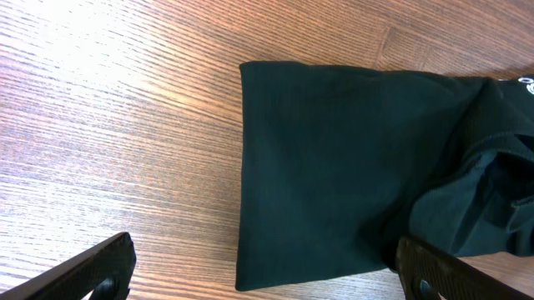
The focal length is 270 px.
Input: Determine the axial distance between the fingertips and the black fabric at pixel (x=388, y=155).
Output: 119 millimeters
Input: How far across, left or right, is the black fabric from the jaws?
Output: 96 millimeters right
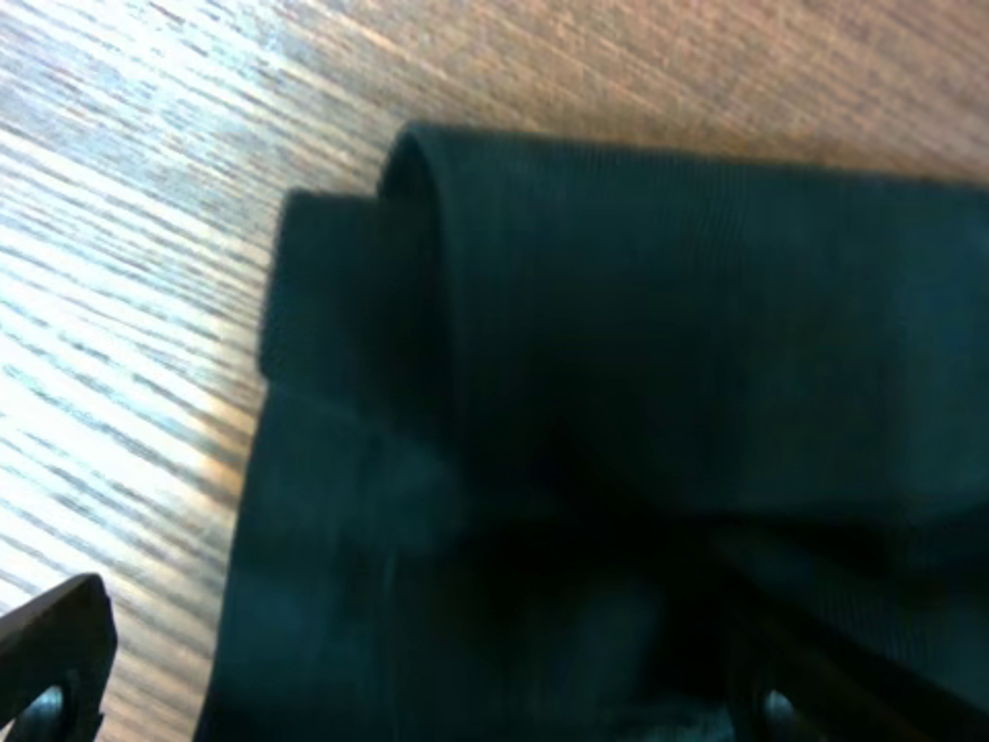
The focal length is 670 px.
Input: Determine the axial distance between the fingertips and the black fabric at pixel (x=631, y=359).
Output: 19 millimeters
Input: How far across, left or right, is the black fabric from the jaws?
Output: 32 millimeters right
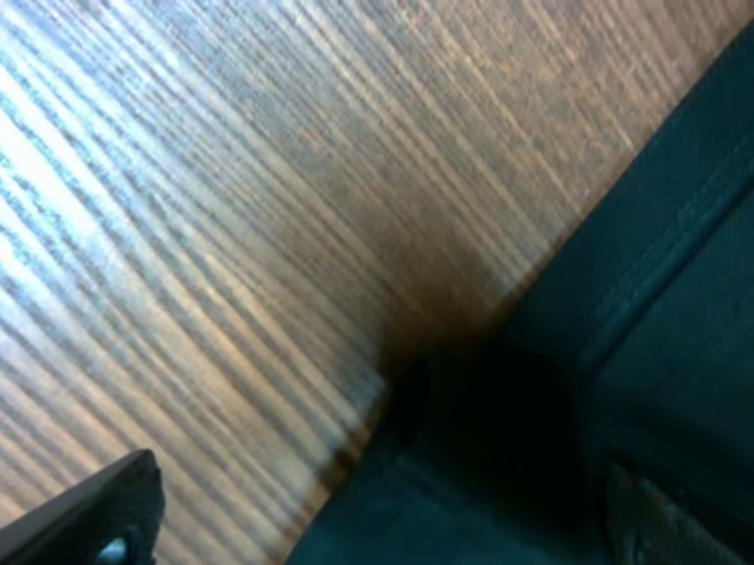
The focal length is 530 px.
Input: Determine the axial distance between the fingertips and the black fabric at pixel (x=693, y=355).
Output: 27 millimeters
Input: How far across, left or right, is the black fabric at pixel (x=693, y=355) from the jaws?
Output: 69 millimeters right
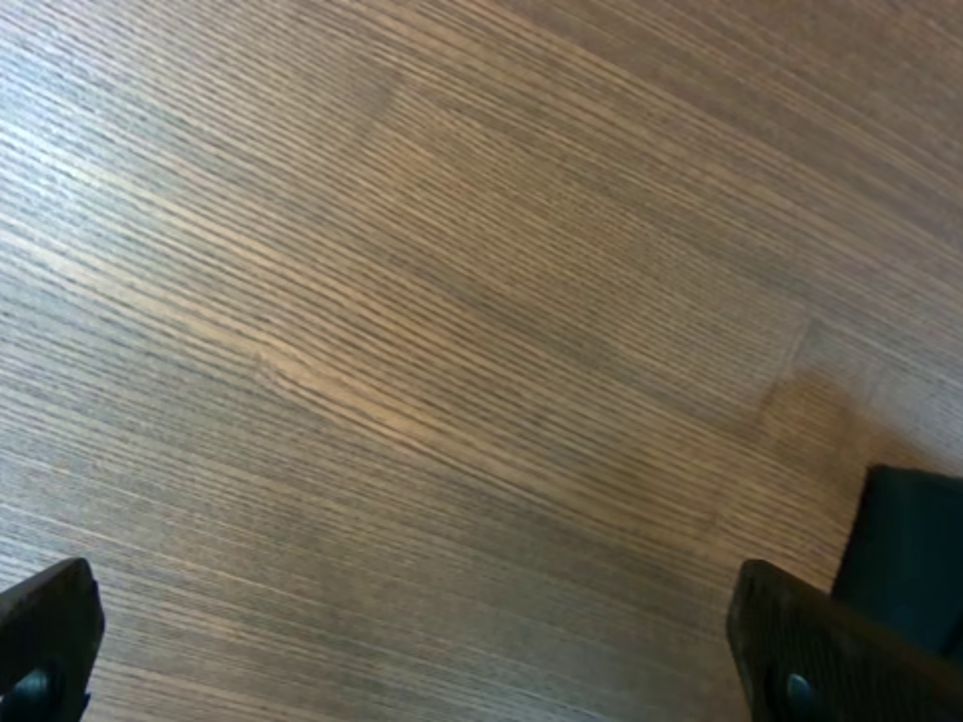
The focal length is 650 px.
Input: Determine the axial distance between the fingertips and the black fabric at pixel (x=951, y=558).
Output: 119 millimeters
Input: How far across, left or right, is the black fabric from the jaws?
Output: 204 millimeters right
